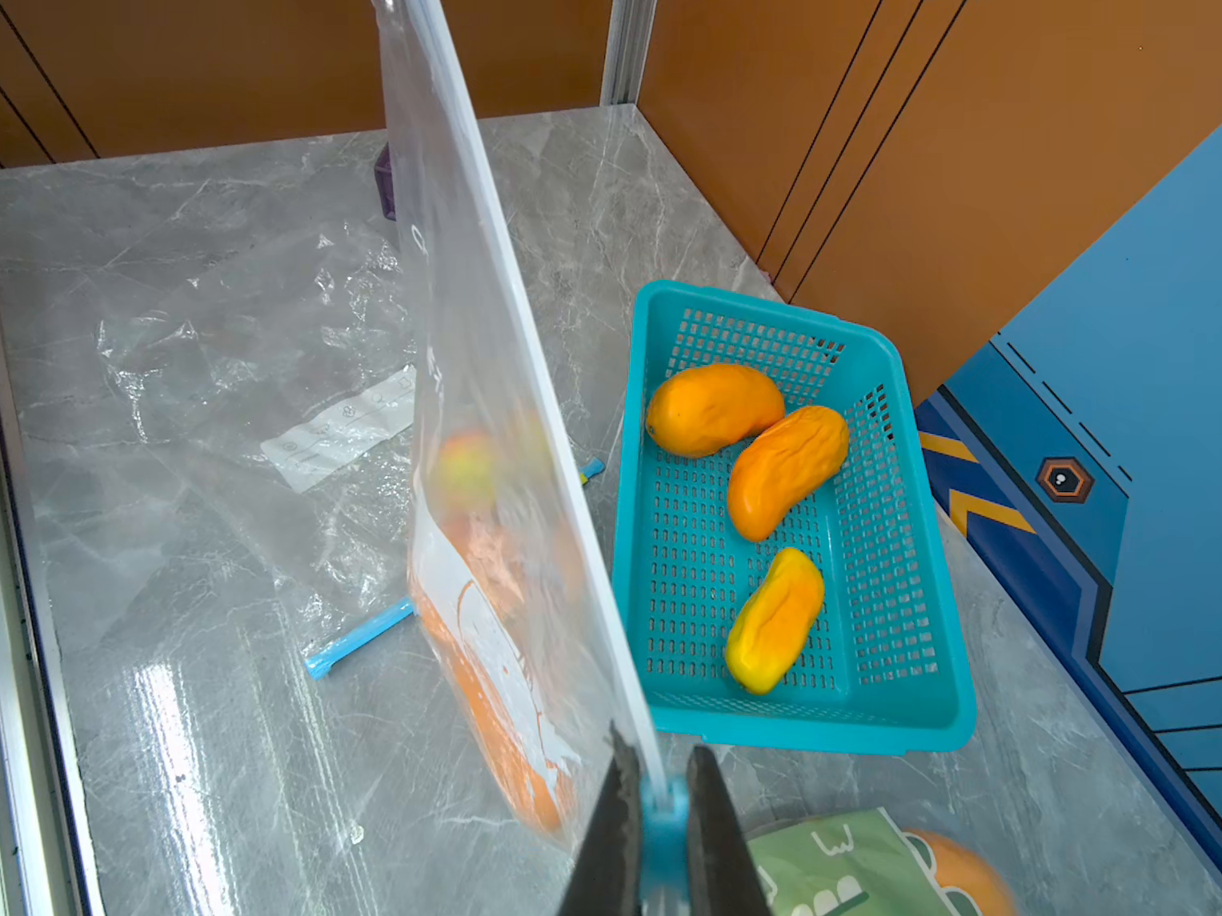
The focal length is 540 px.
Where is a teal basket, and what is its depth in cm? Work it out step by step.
Pixel: (876, 691)
Edge pixels: (788, 748), (812, 311)
Size in pixels = √((812 − 788)² + (748 − 311)²) = 438 px
True size ≈ 35.6 cm
Depth = focal length × true size ÷ size in pixels = 540 × 35.6 ÷ 438 = 43.9 cm
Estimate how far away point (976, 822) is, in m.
0.447
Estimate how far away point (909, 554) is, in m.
0.445
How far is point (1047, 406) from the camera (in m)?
0.490
